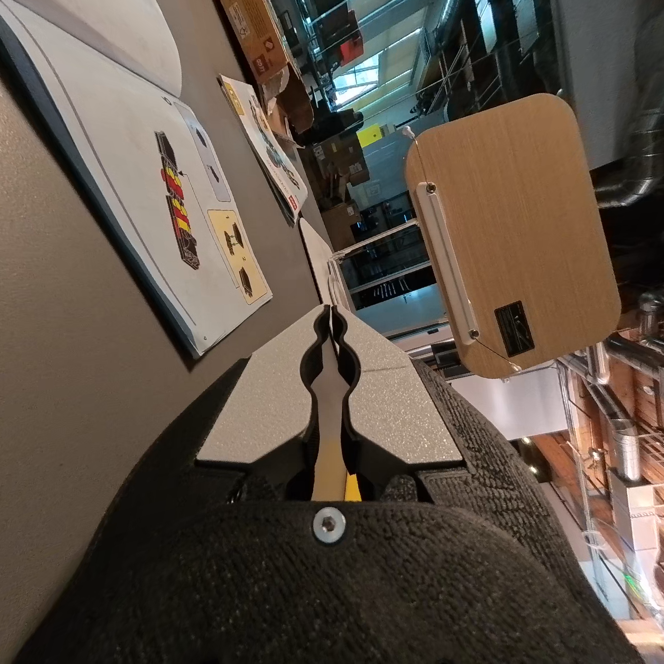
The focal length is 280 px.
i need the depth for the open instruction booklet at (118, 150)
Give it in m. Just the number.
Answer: 0.111
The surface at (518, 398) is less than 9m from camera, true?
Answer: Yes.
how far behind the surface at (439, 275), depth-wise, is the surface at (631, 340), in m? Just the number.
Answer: 2.467
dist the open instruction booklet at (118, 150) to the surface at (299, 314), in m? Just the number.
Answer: 0.172
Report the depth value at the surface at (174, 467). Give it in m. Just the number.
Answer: 0.064
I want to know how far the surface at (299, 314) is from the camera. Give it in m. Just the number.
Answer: 0.265
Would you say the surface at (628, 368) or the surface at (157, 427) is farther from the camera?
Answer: surface at (628, 368)
